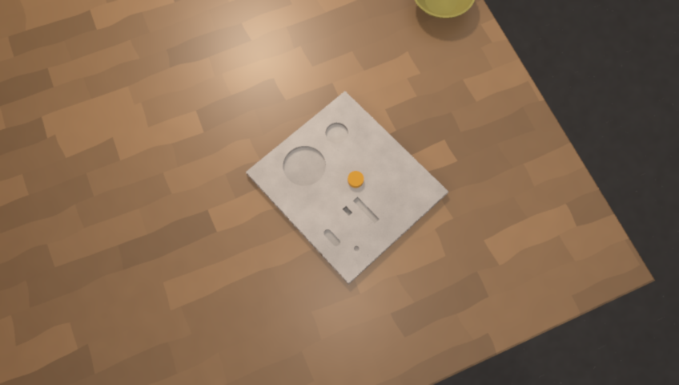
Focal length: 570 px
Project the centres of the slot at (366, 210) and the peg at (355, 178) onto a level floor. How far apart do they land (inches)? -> Around 1.5 inches.
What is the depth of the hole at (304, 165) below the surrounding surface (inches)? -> Around 0.2 inches.
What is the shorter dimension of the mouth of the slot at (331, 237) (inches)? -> Around 0.3 inches.
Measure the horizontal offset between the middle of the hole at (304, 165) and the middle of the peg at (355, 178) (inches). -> Around 2.4 inches.
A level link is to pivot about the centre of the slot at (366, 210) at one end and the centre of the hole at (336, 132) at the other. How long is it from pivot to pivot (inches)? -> Around 3.9 inches.
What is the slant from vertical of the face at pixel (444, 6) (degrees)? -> Around 90°.
